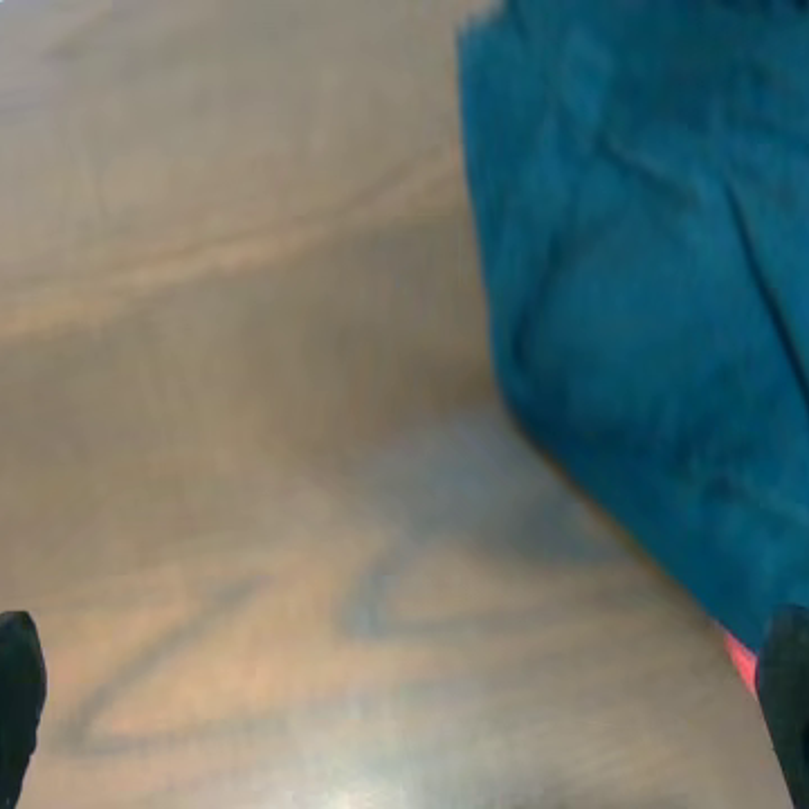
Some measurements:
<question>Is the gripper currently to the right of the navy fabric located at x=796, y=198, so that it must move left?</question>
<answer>No.</answer>
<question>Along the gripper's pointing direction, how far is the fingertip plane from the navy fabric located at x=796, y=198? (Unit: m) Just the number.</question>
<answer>0.277</answer>
